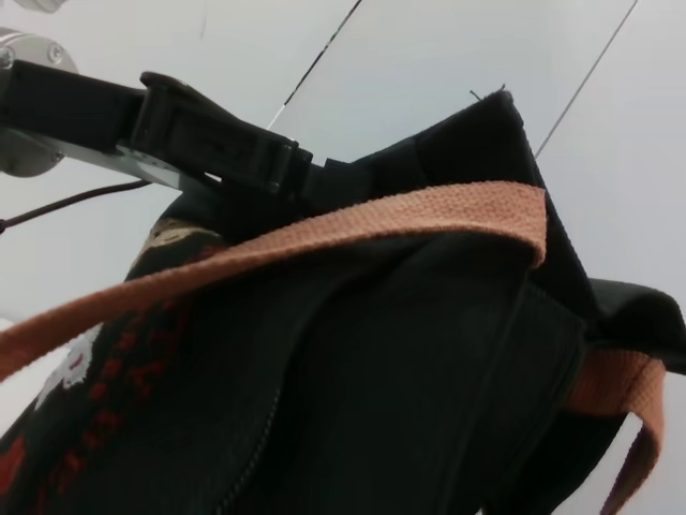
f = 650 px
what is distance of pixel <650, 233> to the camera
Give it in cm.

55.7 cm

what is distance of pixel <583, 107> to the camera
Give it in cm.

64.4 cm

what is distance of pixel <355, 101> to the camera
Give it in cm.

77.0 cm

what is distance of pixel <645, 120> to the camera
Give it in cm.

60.9 cm

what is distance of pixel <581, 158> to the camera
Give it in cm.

62.0 cm

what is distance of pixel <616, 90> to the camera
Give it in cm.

63.6 cm

